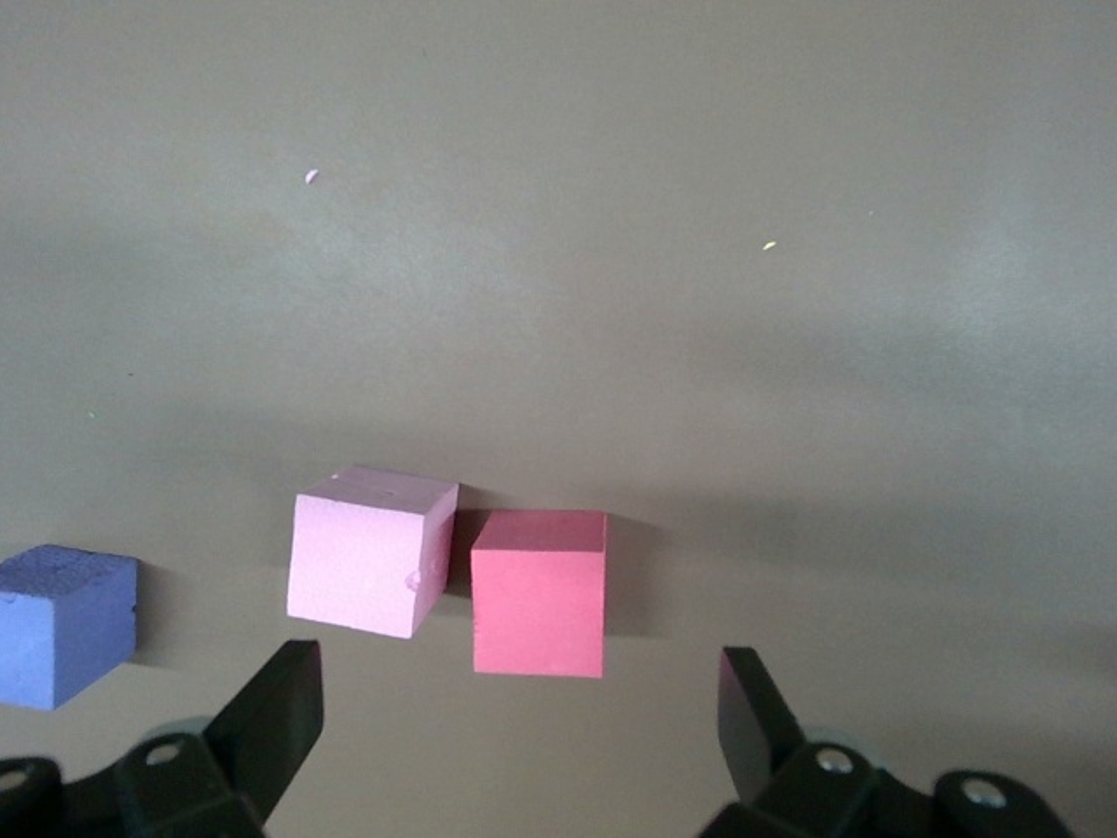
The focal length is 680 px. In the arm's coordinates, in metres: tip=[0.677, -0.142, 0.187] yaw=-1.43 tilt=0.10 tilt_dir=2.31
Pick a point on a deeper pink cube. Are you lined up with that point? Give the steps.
Deeper pink cube: pixel (536, 559)
Where the gripper would land: (573, 493)
Gap right in the picture ≈ -0.012 m
Gap up in the picture ≈ -0.015 m
Picture right, in the arm's axes = (cos(yaw), sin(yaw)) = (cos(-1.43), sin(-1.43)) = (0.140, -0.990)
Picture up, in the arm's axes = (-sin(yaw), cos(yaw)) = (0.990, 0.140)
Move = gap right × picture right + gap up × picture up = -0.012 × (0.140, -0.990) + (-0.015) × (0.990, 0.140) = (-0.017, 0.010) m
Goal = tip + move = (0.677, -0.142) + (-0.017, 0.010) = (0.660, -0.132) m
Length of the move = √((-0.017)² + 0.010²) = 0.01972 m
Lined up (within 0.02 m)? 0.01972 < 0.02, so yes
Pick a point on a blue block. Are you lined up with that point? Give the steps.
Blue block: pixel (67, 601)
Where the gripper would land: (573, 493)
Gap right in the picture ≈ -0.252 m
Gap up in the picture ≈ -0.043 m
Picture right, in the arm's axes = (cos(yaw), sin(yaw)) = (cos(-1.43), sin(-1.43)) = (0.140, -0.990)
Picture up, in the arm's axes = (-sin(yaw), cos(yaw)) = (0.990, 0.140)
Move = gap right × picture right + gap up × picture up = -0.252 × (0.140, -0.990) + (-0.043) × (0.990, 0.140) = (-0.078, 0.243) m
Goal = tip + move = (0.677, -0.142) + (-0.078, 0.243) = (0.599, 0.101) m
Length of the move = √((-0.078)² + 0.243²) = 0.255 m
Lined up (within 0.02 m)? 0.255 ≥ 0.02, so no
